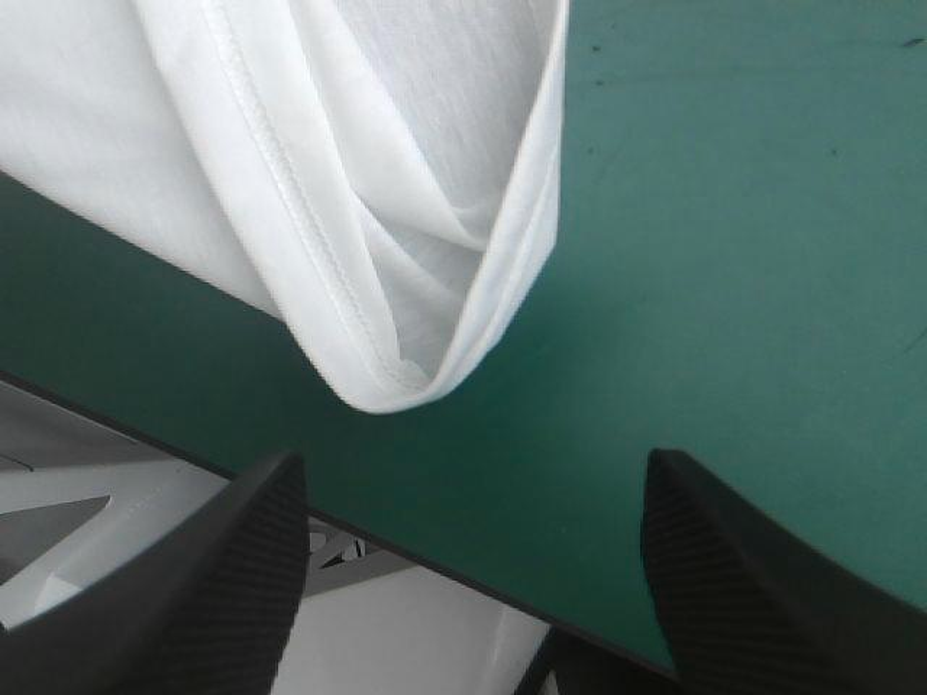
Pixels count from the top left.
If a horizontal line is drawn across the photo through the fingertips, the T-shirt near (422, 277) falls above it.
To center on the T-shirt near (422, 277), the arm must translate left.
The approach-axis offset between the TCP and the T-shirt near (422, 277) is 2.9 in.
